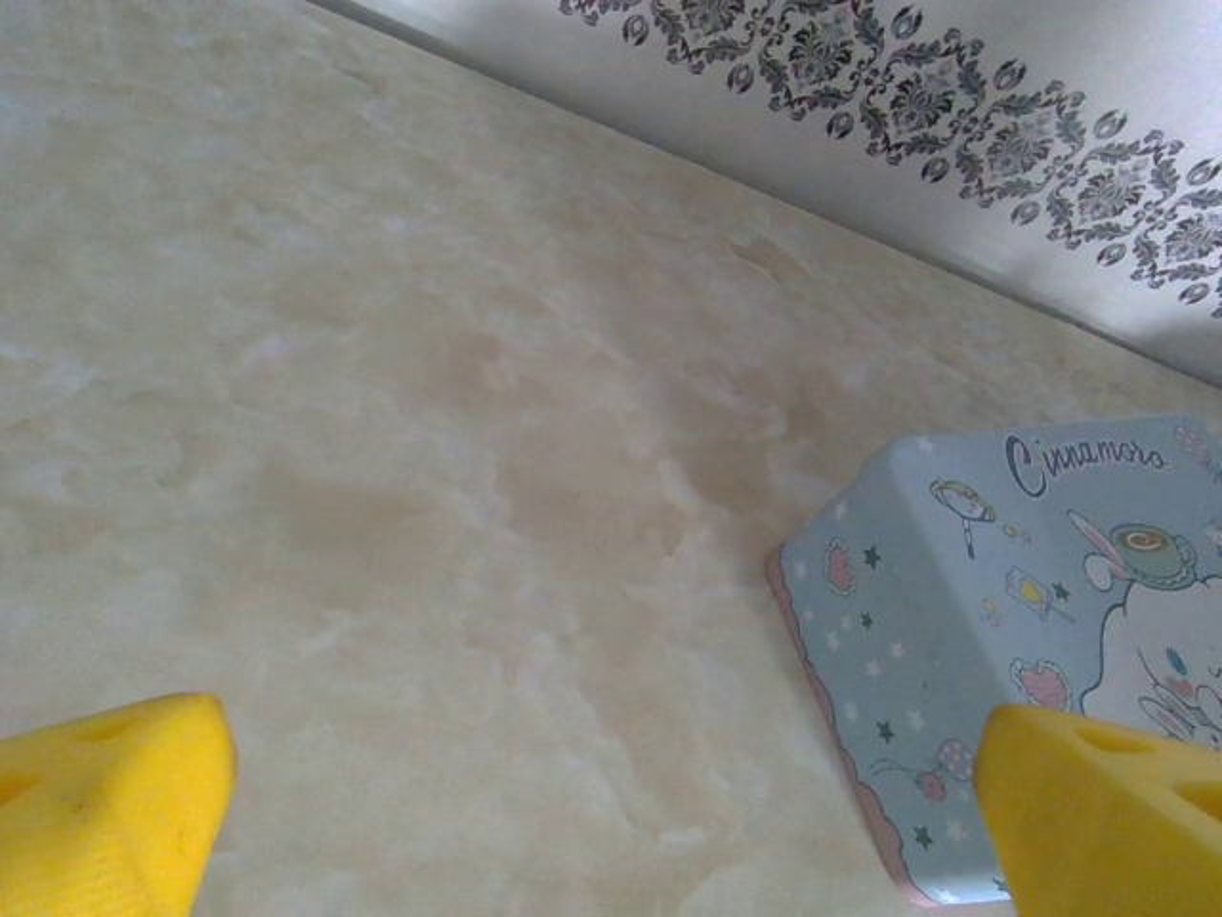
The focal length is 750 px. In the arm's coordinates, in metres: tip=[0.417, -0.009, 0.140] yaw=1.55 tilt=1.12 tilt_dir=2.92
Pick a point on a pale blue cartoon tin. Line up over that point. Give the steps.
Pale blue cartoon tin: at (1037, 564)
Where the gripper would land: (421, 866)
Gap right in the image ≈ 0.153 m
Gap up in the image ≈ 0.078 m
Image right, in the arm's axes = (cos(yaw), sin(yaw)) = (cos(1.55), sin(1.55)) = (0.021, 1.000)
Image up, in the arm's axes = (-sin(yaw), cos(yaw)) = (-1.000, 0.021)
Move = gap right · image right + gap up · image up = 0.153 · (0.021, 1.000) + 0.078 · (-1.000, 0.021) = (-0.075, 0.155) m
Target = tip + move = (0.417, -0.009) + (-0.075, 0.155) = (0.342, 0.146) m
Length of the move = √((-0.075)² + 0.155²) = 0.172 m
Lined up to begin with (within 0.02 m)? 0.172 ≥ 0.02, so no
